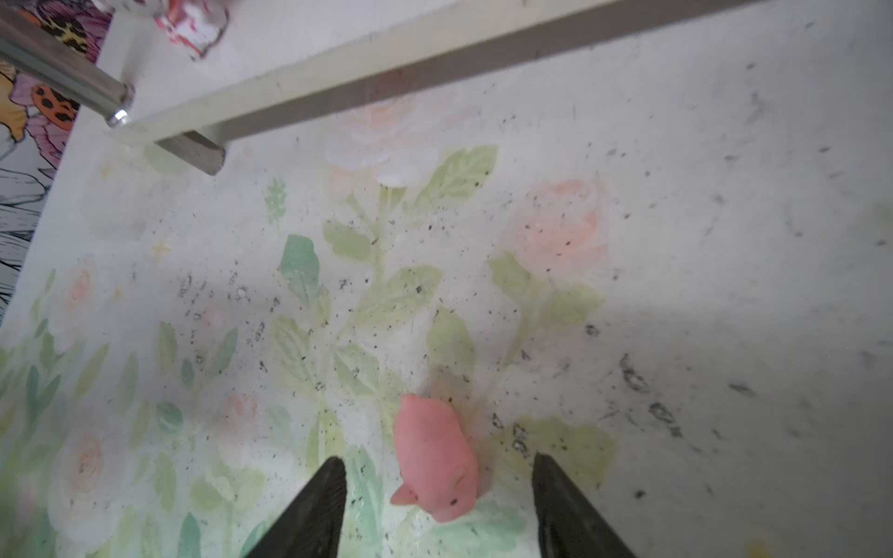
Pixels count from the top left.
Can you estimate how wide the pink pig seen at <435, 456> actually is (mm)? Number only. 33
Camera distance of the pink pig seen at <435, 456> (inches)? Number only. 4.8
